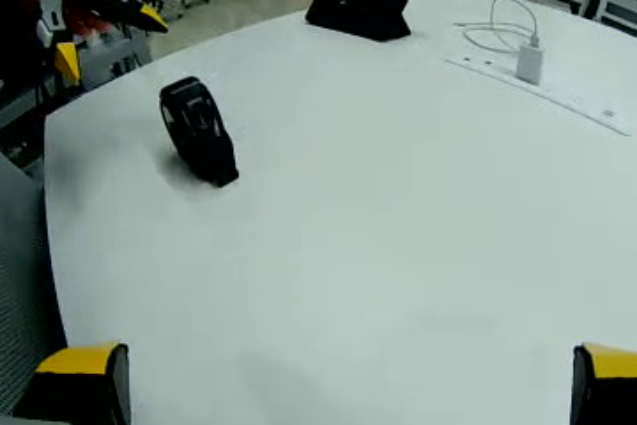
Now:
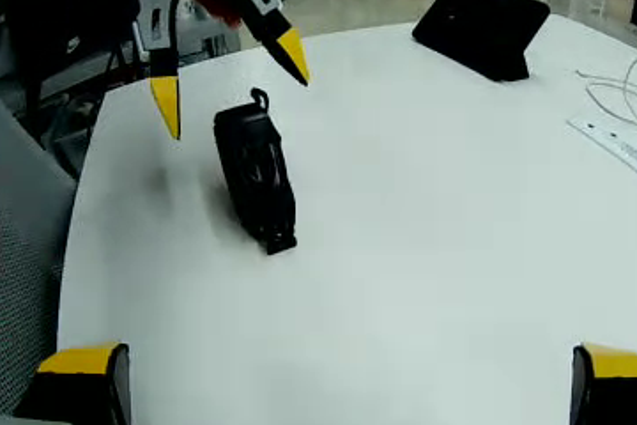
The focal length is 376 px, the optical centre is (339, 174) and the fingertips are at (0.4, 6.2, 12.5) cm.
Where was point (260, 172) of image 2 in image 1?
[204, 121]
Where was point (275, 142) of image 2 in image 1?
[210, 99]
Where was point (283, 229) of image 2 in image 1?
[227, 166]
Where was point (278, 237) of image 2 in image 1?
[223, 173]
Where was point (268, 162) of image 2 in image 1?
[208, 112]
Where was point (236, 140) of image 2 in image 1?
[180, 103]
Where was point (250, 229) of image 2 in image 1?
[201, 173]
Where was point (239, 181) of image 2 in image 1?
[187, 134]
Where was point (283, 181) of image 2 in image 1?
[222, 129]
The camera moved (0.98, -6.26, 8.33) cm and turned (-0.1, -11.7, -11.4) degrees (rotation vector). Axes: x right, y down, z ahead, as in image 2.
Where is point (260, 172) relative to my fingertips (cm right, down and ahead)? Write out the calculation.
Same point in image 1: (204, 121)
Lens distortion: small
With the camera's turn undone = (204, 121) rotated by (0.1, 11.7, 11.4) degrees = (298, 106)
Shift in y = 106 - 172 = -66 px
Pixels from centre = 106 - 174 = -68 px
Depth = (focal length * move down - pixels from centre * move ahead) / shift = (376 * (-6.26) - (-68) * 8.33) / (-66) = (-2353.76 - (-566.44)) / (-66) = -1787.32 / (-66) = 27.1 cm
Right of the camera = (x - centre x) * depth / focal length = (260 - 339) * 27.1 / 376 = -5.7 cm
Down from the camera = (y - centre y) * depth / focal length = (172 - 174) * 27.1 / 376 = -0.1 cm
Offset = (right, down, depth) - fingertips = (-5.7, -0.1, 27.1) - (0.4, 6.2, 12.5) = (-6.1, -6.3, 14.6) cm
Would closing now pinch that exact spot? no
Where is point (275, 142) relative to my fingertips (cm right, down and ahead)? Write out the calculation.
Same point in image 1: (210, 99)
Lens distortion: too large to triangulate
Depth: about 26.4 cm
Right of the camera = (x - centre x) * depth / focal length = (275 - 339) * 26.4 / 376 = -4.5 cm
Down from the camera = (y - centre y) * depth / focal length = (142 - 174) * 26.4 / 376 = -2.2 cm
Offset = (right, down, depth) - fingertips = (-4.5, -2.2, 26.4) - (0.4, 6.2, 12.5) = (-4.9, -8.4, 13.9) cm
Would closing now pinch that exact spot? no
